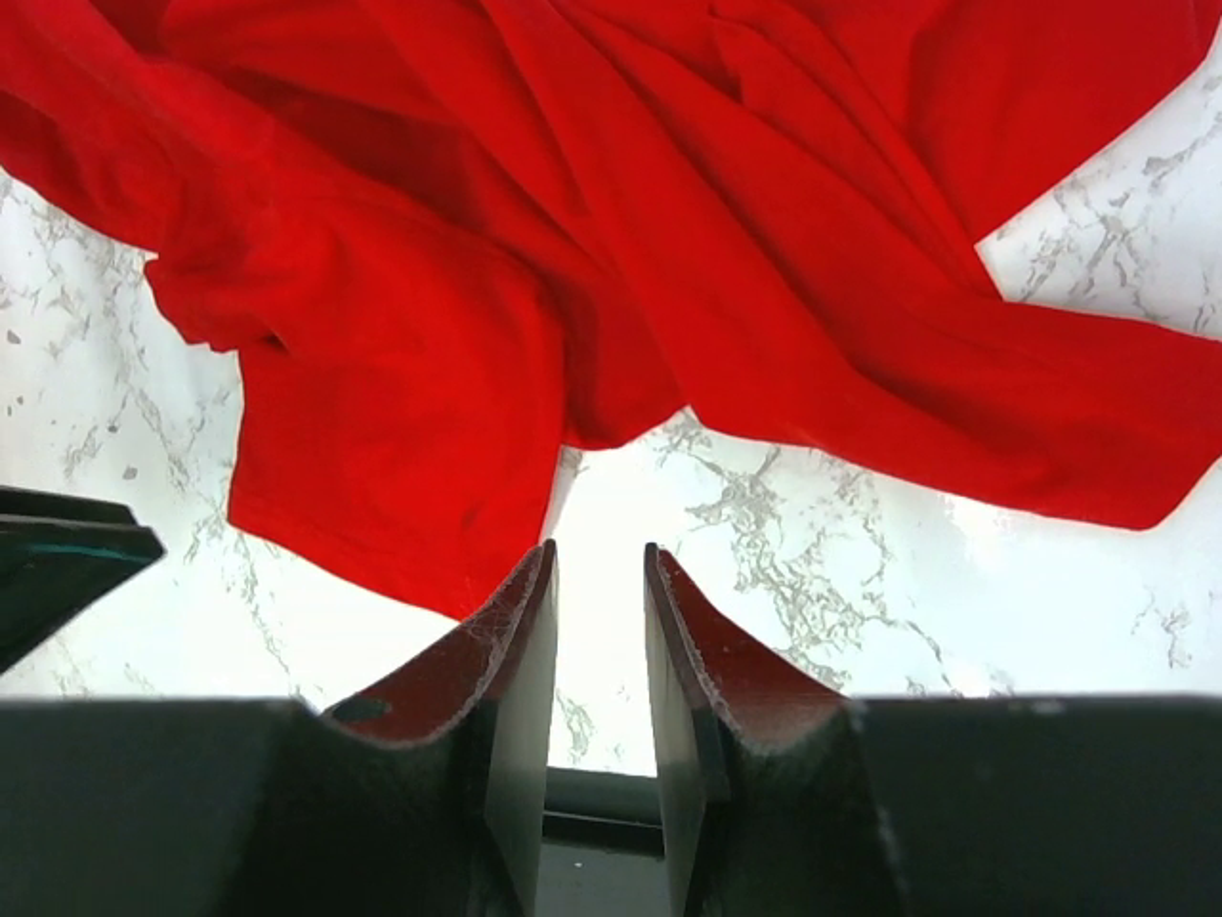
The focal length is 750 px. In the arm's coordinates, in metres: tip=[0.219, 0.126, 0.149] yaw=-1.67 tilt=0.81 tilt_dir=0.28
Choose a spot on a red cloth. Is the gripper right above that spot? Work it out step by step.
Red cloth: pixel (485, 234)
Spot straight below the gripper: (734, 471)
Offset right in the picture ~ -0.096 m
Offset up in the picture ~ 0.089 m
Picture right, in the arm's axes = (cos(yaw), sin(yaw)) = (cos(-1.67), sin(-1.67)) = (-0.099, -0.995)
Picture up, in the arm's axes = (-sin(yaw), cos(yaw)) = (0.995, -0.099)
Move = offset right * picture right + offset up * picture up = -0.096 * (-0.099, -0.995) + 0.089 * (0.995, -0.099) = (0.098, 0.087) m
New position = tip + move = (0.219, 0.126) + (0.098, 0.087) = (0.317, 0.213) m
Distance to move = sqrt(0.098**2 + 0.087**2) = 0.131 m
Lined up (within 0.02 m)? 0.131 >= 0.02, so no
